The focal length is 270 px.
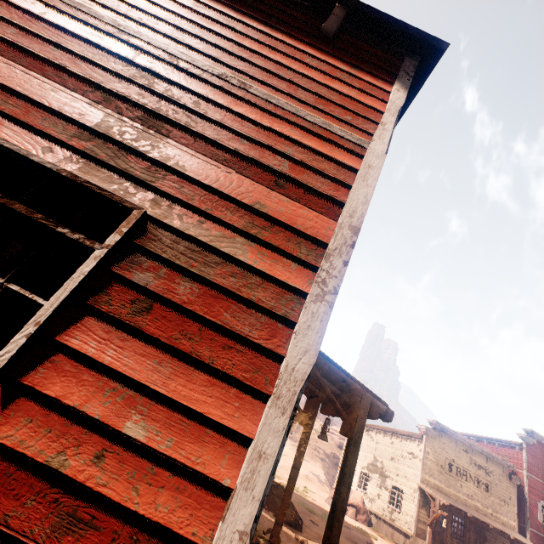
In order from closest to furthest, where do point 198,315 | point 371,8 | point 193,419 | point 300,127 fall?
1. point 193,419
2. point 198,315
3. point 300,127
4. point 371,8

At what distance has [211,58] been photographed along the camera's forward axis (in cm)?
265

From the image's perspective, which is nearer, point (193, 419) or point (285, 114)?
point (193, 419)

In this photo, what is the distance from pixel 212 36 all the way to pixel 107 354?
3.20 m

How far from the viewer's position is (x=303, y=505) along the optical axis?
15859mm

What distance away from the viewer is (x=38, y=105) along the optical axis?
1.99m

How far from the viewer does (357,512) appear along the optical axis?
21.3 m

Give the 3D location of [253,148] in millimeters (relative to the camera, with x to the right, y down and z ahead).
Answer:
(-150, -1012, 2227)

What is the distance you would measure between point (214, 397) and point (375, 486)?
1177 inches

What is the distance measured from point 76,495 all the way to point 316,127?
2909 mm

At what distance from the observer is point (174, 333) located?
1479 mm

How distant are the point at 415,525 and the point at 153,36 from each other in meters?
28.4

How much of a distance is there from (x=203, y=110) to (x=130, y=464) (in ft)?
8.08

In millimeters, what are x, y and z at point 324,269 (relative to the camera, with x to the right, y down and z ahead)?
(351, -20, 1826)

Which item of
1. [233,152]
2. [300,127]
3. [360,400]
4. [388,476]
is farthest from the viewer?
[388,476]

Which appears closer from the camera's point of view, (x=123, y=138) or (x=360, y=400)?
(x=123, y=138)

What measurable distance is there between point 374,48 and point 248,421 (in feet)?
14.2

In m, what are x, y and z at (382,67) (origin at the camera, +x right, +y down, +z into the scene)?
(1.30, -2.42, 3.22)

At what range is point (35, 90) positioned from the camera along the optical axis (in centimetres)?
202

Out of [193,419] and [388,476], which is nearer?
[193,419]

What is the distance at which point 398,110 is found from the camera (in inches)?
113

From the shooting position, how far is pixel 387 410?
4438mm

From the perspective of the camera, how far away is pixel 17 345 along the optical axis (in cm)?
128
